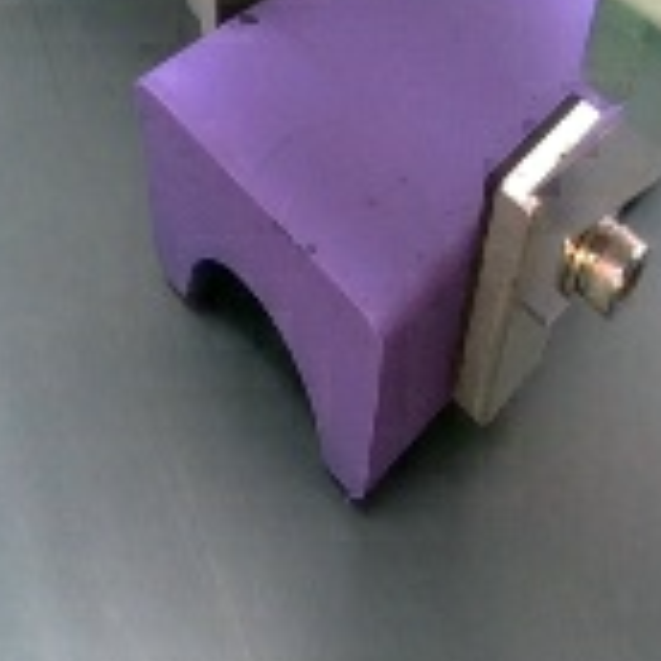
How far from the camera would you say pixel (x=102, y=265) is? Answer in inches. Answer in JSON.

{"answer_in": 6.3}

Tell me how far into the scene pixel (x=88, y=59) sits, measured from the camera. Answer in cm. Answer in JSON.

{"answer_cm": 19.2}

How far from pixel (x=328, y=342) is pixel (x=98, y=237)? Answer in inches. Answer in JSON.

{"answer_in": 2.5}

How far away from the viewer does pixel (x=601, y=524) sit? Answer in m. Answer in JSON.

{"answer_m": 0.136}

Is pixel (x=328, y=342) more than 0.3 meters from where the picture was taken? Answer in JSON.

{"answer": false}

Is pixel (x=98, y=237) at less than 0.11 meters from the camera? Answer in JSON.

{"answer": false}

